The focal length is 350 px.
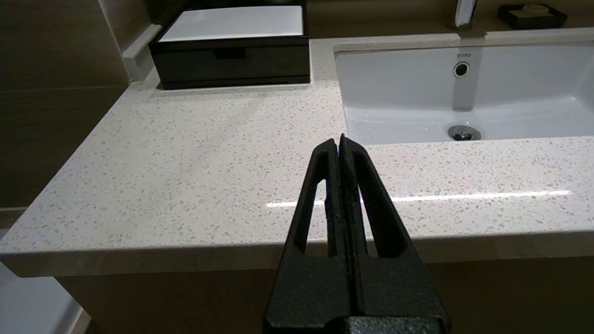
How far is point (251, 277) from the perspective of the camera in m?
0.327

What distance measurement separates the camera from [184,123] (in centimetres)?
43.3

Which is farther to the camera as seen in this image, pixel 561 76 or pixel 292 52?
pixel 561 76

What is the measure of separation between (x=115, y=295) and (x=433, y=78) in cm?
60.3

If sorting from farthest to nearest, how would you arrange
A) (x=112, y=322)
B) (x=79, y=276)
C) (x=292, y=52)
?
(x=292, y=52) > (x=112, y=322) > (x=79, y=276)

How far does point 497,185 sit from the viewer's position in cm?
31.9

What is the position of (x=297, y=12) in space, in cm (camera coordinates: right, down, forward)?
(0.0, -24.5, 54.7)

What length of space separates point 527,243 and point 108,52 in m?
0.559

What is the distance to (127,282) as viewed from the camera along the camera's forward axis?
335 millimetres

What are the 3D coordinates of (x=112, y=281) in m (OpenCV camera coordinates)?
(-0.176, 0.110, 0.333)

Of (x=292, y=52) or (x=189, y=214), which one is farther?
(x=292, y=52)

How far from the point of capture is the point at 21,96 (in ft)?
1.799

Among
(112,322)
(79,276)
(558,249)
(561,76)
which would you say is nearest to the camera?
(558,249)

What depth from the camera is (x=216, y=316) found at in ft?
1.246

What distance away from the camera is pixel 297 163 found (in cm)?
36.3

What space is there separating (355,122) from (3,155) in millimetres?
634

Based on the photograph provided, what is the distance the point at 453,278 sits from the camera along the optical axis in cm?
32.4

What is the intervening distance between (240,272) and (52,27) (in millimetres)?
430

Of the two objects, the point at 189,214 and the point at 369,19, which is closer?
the point at 189,214

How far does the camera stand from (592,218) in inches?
11.02

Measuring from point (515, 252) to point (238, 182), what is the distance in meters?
0.262

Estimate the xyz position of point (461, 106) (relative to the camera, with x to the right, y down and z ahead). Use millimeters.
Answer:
(327, -120, 671)

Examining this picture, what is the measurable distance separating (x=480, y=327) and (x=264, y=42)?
1.458 feet
